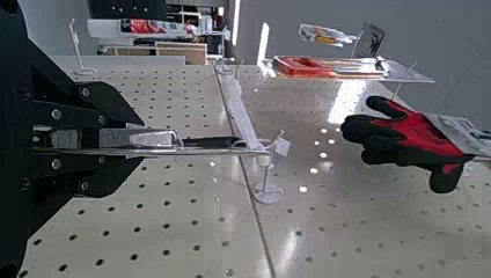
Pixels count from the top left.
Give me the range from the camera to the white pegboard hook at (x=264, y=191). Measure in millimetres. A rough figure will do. 307 millimetres
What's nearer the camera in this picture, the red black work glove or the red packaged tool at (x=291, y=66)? the red black work glove
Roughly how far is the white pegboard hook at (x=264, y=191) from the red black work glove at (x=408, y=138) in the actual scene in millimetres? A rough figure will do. 172 millimetres
